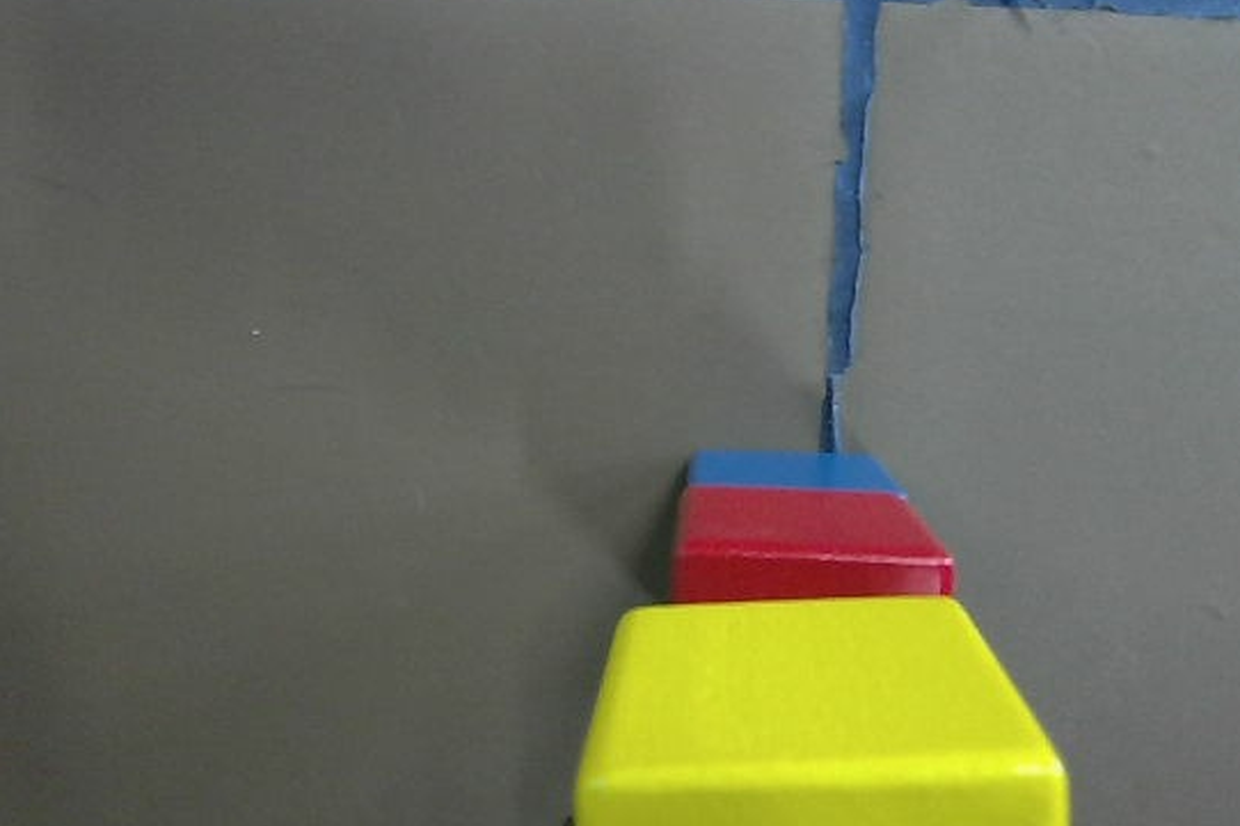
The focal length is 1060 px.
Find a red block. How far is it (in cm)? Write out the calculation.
Location: (749, 545)
Endpoints: (676, 544), (939, 544)
Size in the image = 939 − 676 = 263 px
True size ≈ 4.9 cm
Distance = focal length × true size / size in the image = 1060 × 4.9 / 263 = 19.7 cm
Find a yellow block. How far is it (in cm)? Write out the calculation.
Location: (762, 719)
Endpoints: (593, 720), (1035, 720)
Size in the image = 1035 − 593 = 442 px
True size ≈ 5.4 cm
Distance = focal length × true size / size in the image = 1060 × 5.4 / 442 = 13.0 cm
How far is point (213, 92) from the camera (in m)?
0.278
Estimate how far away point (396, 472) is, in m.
0.283
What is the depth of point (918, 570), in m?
0.190
